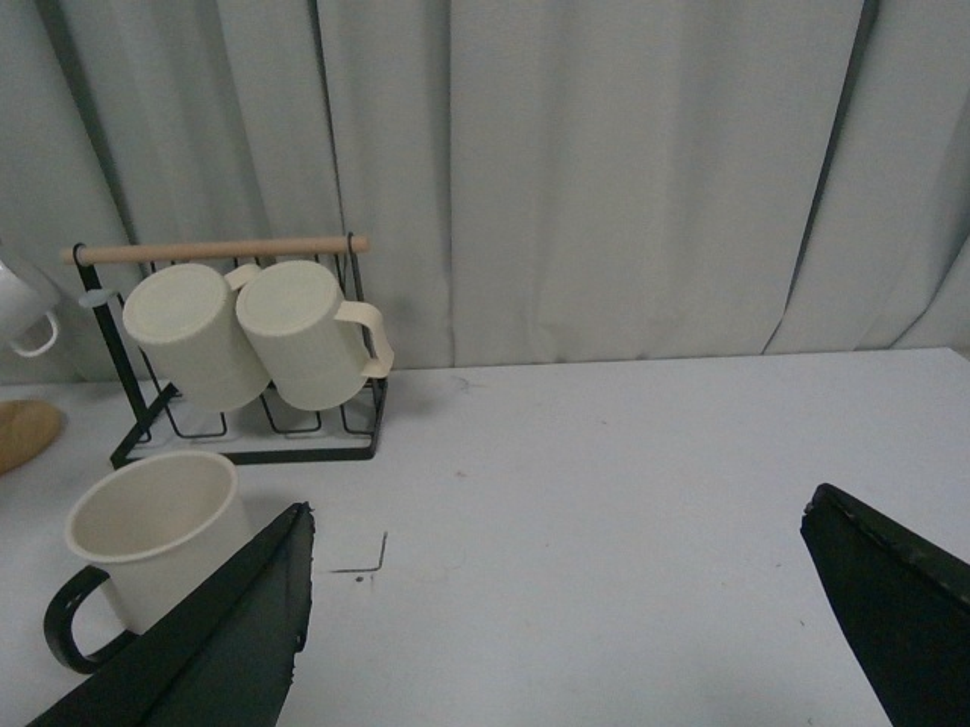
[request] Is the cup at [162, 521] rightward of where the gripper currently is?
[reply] No.
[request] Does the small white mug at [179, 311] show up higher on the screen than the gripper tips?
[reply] Yes.
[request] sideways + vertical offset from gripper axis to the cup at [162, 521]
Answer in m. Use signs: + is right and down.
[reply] [-0.227, 0.222]
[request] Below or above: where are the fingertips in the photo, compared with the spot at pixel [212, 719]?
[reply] Above.
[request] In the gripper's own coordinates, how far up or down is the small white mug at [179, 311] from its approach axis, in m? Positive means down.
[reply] 0.107
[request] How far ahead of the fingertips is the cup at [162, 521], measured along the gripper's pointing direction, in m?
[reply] 0.223
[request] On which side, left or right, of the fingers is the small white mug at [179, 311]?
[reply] left
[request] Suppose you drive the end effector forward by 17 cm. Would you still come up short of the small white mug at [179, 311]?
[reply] Yes.
